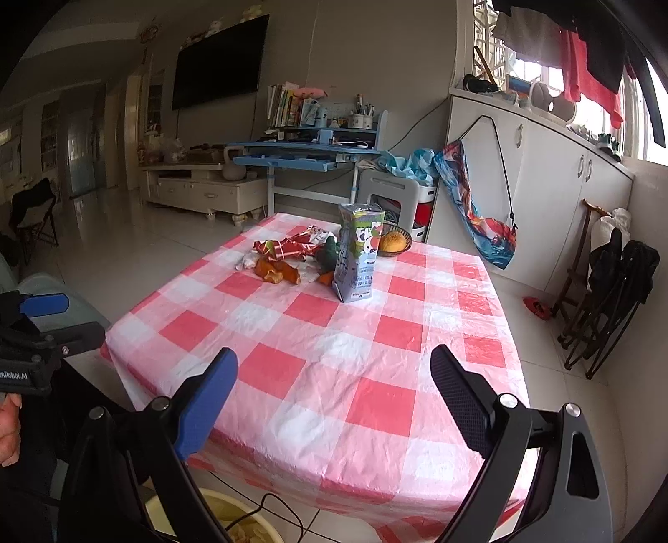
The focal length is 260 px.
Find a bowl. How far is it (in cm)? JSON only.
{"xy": [395, 242], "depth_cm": 47.3}
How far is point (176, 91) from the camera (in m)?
1.717
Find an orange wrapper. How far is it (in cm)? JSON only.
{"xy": [276, 276], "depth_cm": 36.6}
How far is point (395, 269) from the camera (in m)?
0.439
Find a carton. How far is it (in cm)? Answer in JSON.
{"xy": [359, 255], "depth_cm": 30.4}
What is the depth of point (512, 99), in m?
0.815
